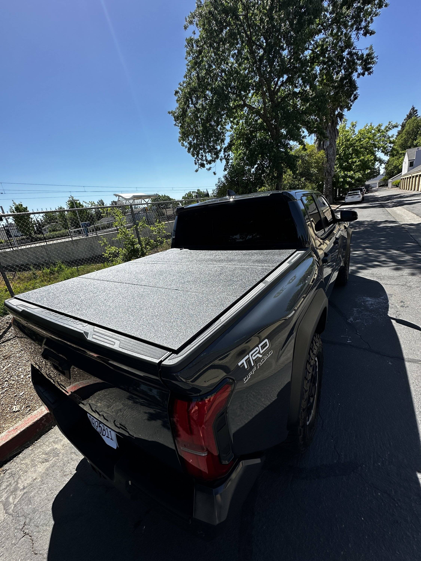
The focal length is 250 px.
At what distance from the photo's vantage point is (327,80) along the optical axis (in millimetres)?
13641

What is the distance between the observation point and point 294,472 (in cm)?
184

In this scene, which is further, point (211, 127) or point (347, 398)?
point (211, 127)

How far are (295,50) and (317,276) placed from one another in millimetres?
13959

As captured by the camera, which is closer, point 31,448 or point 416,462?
point 416,462

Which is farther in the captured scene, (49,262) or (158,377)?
(49,262)

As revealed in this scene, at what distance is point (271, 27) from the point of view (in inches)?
438

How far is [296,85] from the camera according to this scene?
13.2 m

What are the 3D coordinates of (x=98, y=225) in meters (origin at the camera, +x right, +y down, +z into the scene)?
(-4.07, -2.00, 9.20)

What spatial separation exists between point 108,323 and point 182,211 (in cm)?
234

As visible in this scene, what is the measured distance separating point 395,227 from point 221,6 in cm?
1225

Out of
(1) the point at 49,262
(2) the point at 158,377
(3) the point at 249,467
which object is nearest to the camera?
(2) the point at 158,377

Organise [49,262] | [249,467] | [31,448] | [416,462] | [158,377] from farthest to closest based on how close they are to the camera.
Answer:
1. [49,262]
2. [31,448]
3. [416,462]
4. [249,467]
5. [158,377]

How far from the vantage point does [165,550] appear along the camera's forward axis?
1.51m

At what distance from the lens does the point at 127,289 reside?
182 centimetres

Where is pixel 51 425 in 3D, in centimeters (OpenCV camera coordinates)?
(-162, 148, 257)

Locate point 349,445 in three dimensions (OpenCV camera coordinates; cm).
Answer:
(108, 127, 195)

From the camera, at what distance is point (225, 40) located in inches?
461

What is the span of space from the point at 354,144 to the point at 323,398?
40422 mm

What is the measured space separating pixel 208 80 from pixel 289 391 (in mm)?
14767

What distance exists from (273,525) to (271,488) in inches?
8.6

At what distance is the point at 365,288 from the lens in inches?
191

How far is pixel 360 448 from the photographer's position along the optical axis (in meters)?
1.92
